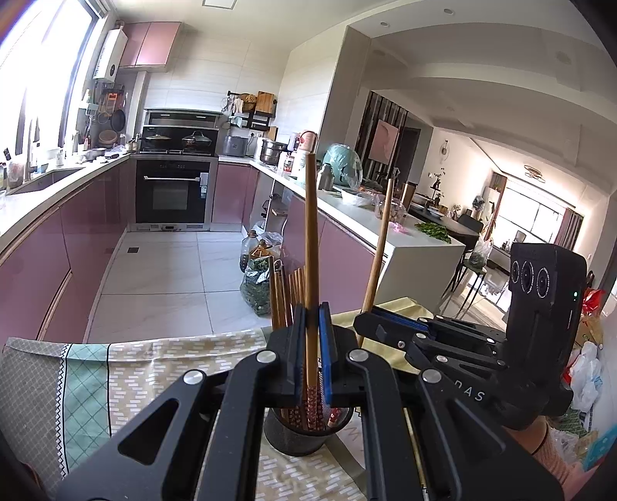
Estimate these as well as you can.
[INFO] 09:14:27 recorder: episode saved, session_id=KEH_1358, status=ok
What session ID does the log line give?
The session ID is KEH_1358.

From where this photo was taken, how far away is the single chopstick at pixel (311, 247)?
0.12 m.

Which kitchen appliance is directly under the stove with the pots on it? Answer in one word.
Oven

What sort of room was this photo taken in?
It was taken in a home kitchen that opens onto a living area.

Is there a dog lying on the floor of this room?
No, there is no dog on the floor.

